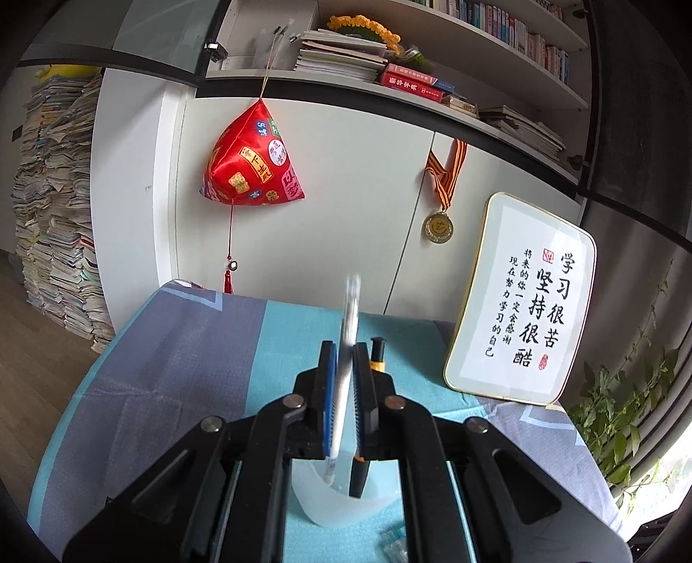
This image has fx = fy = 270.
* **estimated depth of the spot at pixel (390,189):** 50.6 cm
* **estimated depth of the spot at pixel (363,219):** 53.1 cm
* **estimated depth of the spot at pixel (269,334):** 30.3 cm
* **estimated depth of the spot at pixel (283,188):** 43.7 cm
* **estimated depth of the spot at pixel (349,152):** 46.6 cm
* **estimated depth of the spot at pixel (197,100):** 38.2 cm
